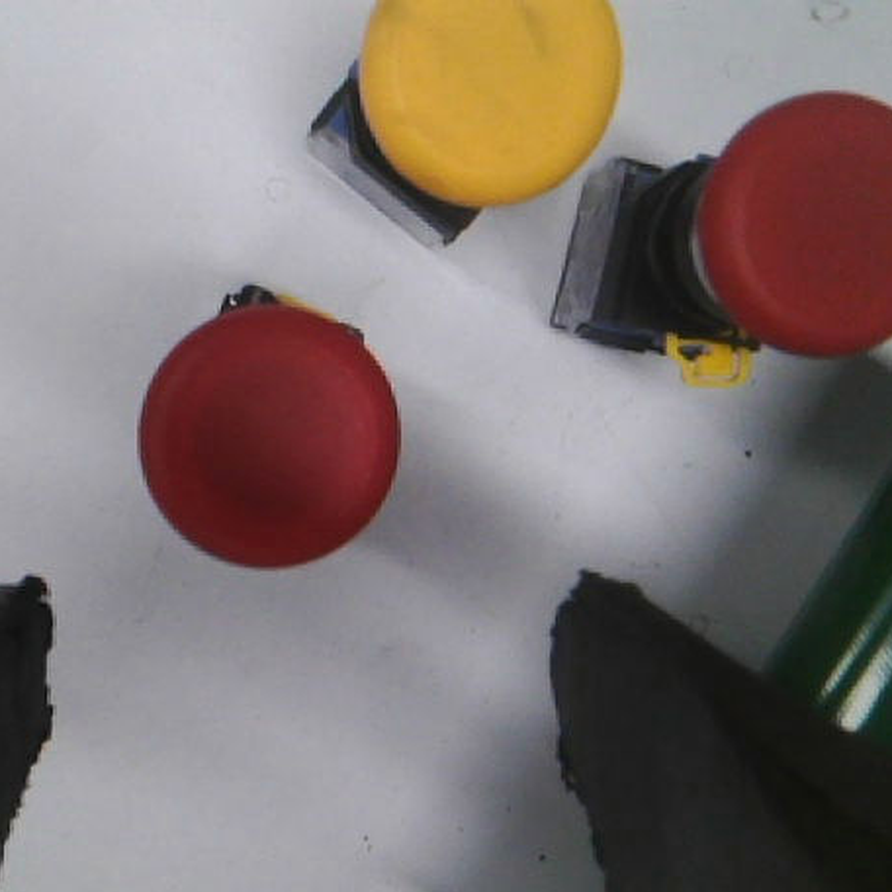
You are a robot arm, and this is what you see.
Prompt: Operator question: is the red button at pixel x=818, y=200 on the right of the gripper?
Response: Yes

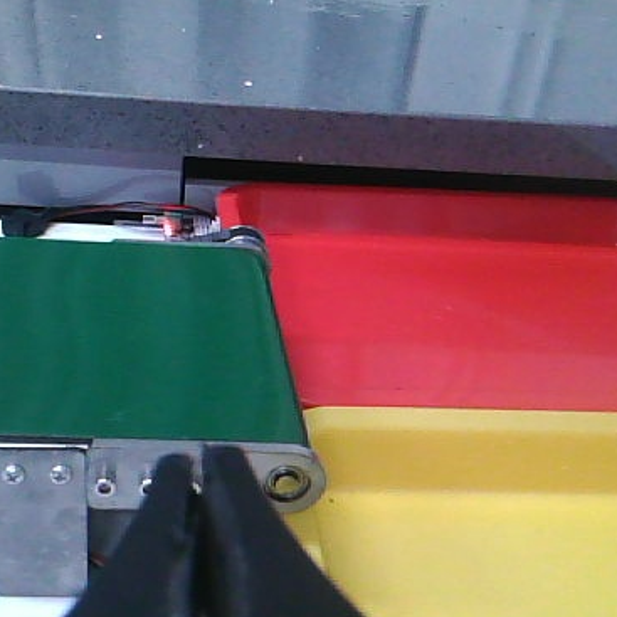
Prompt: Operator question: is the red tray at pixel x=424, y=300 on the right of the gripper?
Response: Yes

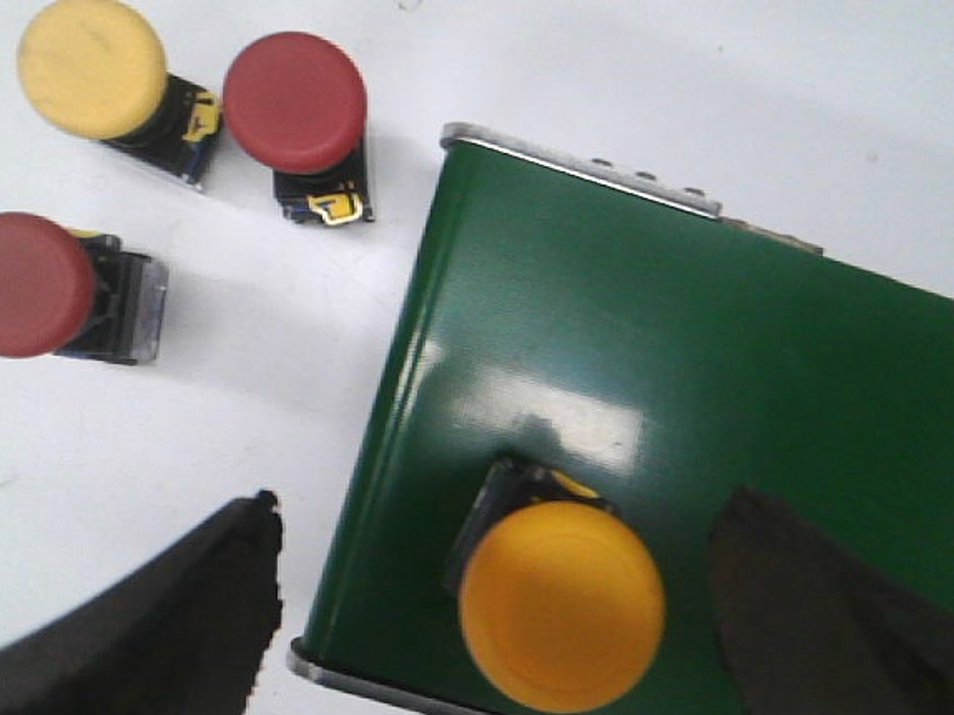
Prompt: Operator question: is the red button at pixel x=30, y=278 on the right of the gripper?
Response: No

